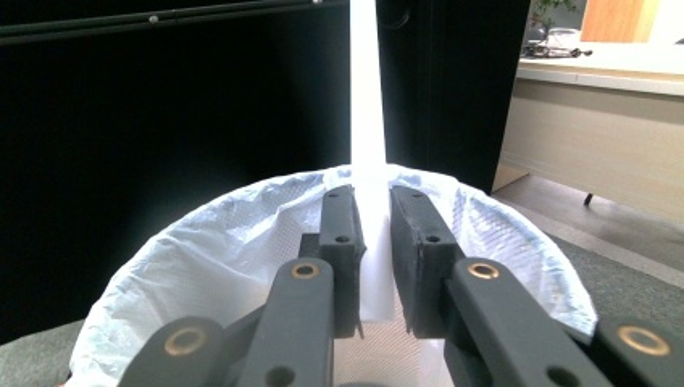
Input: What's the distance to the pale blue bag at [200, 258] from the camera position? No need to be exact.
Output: 242 millimeters.
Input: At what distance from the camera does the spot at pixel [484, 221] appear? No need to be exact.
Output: 223 millimeters.
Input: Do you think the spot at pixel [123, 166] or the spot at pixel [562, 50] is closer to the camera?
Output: The spot at pixel [123, 166].
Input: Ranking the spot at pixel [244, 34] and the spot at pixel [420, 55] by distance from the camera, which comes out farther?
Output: The spot at pixel [420, 55].
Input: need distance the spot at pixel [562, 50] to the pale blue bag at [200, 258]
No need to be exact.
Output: 1803 millimeters.
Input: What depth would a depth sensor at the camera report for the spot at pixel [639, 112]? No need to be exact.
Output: 1245 millimeters.
